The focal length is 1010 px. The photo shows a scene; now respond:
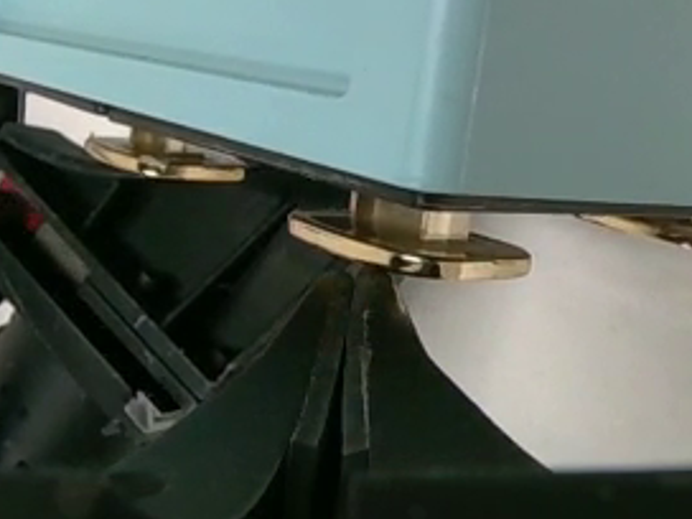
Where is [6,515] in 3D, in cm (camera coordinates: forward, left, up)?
(3.5, 1.1, -0.8)

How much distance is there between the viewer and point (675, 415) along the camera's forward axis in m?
0.25

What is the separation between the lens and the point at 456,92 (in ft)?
0.34

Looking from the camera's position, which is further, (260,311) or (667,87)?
(260,311)

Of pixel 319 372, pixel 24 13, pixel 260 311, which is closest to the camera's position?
pixel 319 372

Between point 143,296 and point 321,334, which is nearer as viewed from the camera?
point 321,334

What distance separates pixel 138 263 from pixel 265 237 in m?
0.04

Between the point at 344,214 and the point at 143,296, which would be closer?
the point at 344,214

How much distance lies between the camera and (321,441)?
86 millimetres

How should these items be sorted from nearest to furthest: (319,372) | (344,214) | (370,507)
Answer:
(370,507) → (319,372) → (344,214)

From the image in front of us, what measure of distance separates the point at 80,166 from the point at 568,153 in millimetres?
179

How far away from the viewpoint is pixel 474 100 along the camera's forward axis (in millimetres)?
104

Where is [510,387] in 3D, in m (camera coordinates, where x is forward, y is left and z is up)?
(0.291, -0.047, -0.036)

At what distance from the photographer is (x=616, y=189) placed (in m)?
0.12

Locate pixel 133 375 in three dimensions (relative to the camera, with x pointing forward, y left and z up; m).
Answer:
(0.254, 0.052, -0.028)

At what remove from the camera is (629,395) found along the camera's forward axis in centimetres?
25.9

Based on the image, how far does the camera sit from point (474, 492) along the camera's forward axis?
34mm

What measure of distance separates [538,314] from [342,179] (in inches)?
7.00

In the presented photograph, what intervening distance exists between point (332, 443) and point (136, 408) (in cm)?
17.1

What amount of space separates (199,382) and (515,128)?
152 millimetres

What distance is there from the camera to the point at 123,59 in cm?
15.8

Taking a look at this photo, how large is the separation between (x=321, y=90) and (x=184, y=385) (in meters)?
0.14

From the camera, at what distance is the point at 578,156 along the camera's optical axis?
0.379 ft
